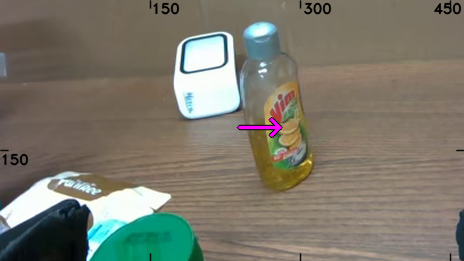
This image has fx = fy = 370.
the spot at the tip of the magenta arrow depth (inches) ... 14
